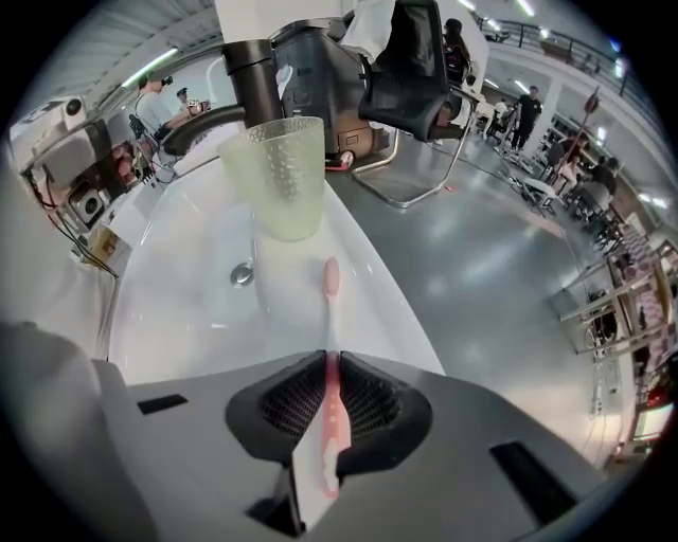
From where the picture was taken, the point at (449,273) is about 24 in away.
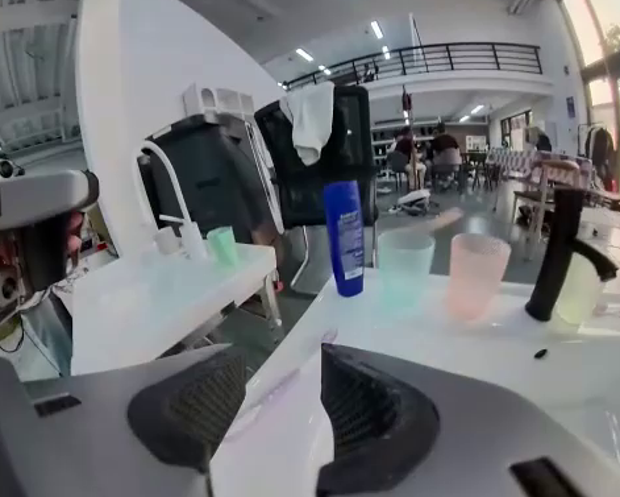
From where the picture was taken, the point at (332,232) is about 11 in away.
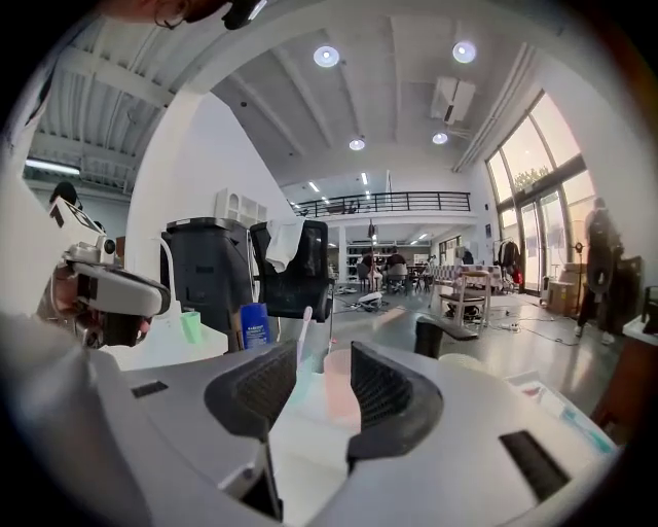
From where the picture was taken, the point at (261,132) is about 171 in away.
